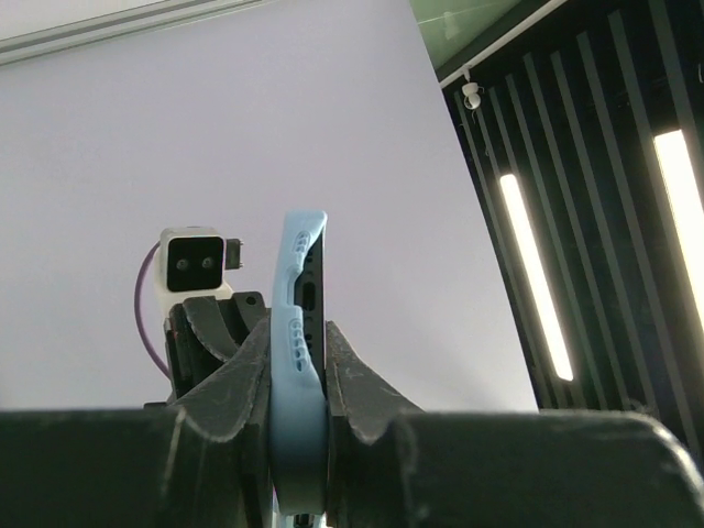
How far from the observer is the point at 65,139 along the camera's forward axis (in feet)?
2.453

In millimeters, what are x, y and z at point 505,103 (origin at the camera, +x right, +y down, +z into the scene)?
(781, -821, 2510)

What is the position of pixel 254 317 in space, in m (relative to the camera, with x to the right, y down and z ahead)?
(-0.065, 0.035, 0.309)

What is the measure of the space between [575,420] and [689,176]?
6.899 feet

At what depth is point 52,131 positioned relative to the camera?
0.742 m

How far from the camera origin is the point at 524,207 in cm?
262.7

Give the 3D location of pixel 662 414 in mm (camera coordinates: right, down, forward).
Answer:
(1425, 694, 2294)

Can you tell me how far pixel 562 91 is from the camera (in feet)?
6.994

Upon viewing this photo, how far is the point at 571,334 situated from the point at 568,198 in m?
0.810

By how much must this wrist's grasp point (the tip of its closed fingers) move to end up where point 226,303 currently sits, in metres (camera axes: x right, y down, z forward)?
(-0.069, 0.006, 0.164)

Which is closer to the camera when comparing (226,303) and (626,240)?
(226,303)

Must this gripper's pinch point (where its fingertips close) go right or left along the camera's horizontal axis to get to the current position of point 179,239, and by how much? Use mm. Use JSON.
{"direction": "left", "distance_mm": 104}

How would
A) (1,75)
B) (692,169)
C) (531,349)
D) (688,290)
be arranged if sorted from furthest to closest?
(531,349) > (688,290) > (692,169) > (1,75)

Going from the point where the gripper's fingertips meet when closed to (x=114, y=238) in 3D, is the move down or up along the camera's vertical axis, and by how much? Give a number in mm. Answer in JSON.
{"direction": "up", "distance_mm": 64}

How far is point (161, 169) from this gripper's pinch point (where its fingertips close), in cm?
73.9

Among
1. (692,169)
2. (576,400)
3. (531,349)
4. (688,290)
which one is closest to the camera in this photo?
(692,169)

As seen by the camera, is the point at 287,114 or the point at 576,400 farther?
the point at 576,400

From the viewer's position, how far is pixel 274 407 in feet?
0.297

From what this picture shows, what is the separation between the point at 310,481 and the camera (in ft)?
0.299

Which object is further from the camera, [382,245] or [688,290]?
[688,290]

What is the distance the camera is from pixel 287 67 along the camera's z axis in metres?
0.849

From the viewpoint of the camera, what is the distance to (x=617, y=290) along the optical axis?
2.266 meters

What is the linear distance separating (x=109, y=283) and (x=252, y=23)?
52.2cm

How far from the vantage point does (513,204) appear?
8.828 feet

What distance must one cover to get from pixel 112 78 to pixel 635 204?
6.501 feet

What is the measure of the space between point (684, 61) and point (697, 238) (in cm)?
61.1
